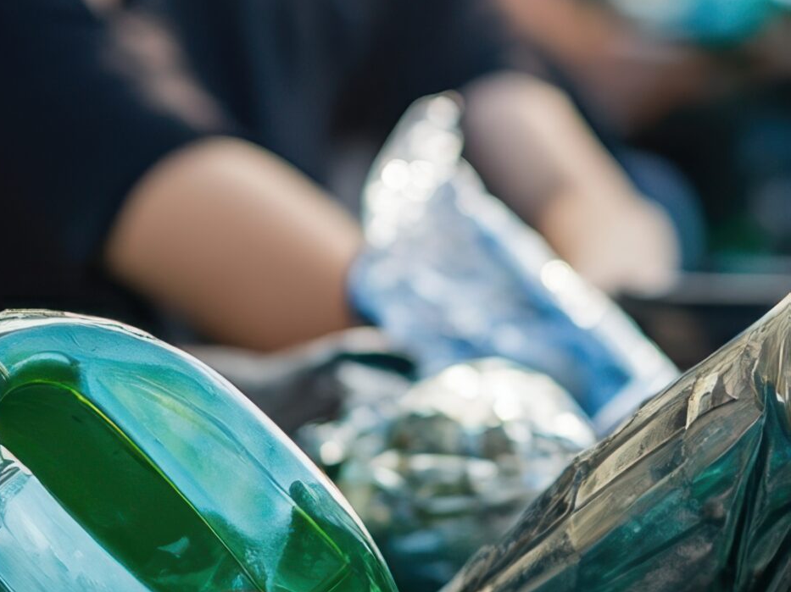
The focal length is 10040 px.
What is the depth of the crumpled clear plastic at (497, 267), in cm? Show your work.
Edge pixels: (384, 145), (617, 426)
Actual span ≈ 10.8 cm
Apparent span = √((617 - 384)² + (426 - 145)²) = 365 px
Distance = focal length × actual span / apparent span = 10040 × 10.8 / 365 = 297.1 cm
